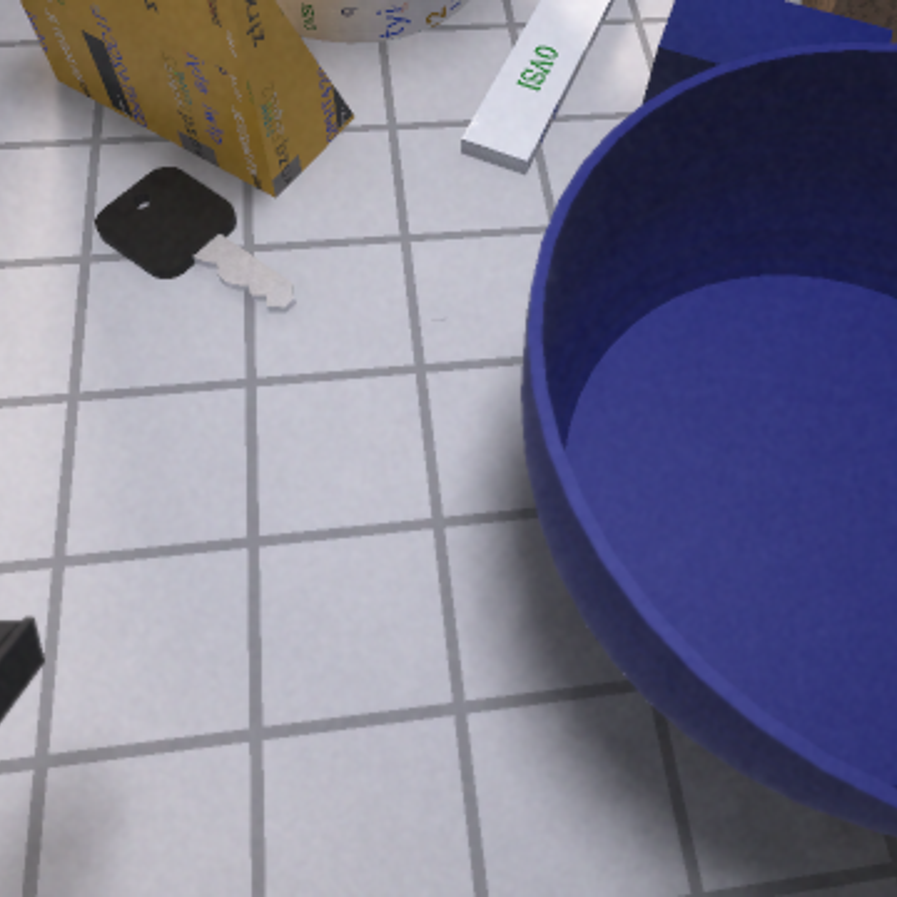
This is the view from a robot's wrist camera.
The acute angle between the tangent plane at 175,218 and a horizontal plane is 0 deg.
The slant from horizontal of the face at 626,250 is 76 deg.
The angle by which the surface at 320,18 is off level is 85 deg.
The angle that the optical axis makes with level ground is 64 deg.
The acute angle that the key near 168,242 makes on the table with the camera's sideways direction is 38 deg.
